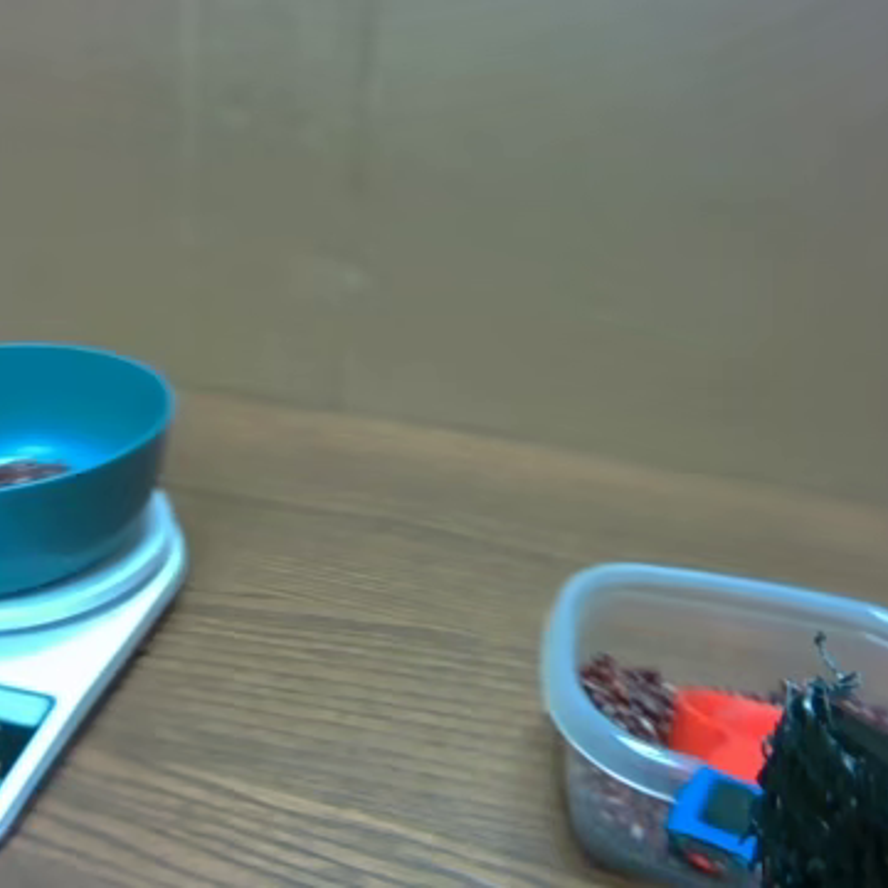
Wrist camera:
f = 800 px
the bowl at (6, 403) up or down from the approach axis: down
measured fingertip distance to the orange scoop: 0.22 meters
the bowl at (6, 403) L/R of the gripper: left
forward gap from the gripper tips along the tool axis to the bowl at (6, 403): 0.33 meters
